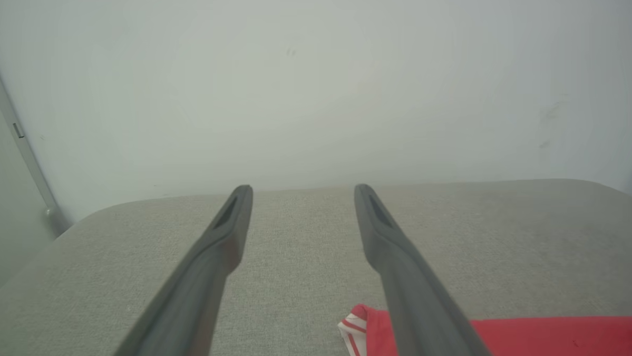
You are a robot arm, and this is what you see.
Q: Which one is more in the foreground, the spot at (465, 22) or the spot at (598, 238)?
A: the spot at (598, 238)
Q: The table located at (293, 266) is how far from the camera? Give it in mm.
A: roughly 313 mm
Q: Depth to the spot at (208, 119), please. Give it in mm.
A: roughly 629 mm
Q: Looking at this photo, what's the depth of the spot at (556, 326)? Give it in mm.
A: roughly 233 mm
Q: what depth is the spot at (249, 304) at
Give it in mm.
A: roughly 265 mm
Q: Depth-wise, the spot at (63, 163) or the spot at (548, 211): which comes first?
A: the spot at (548, 211)
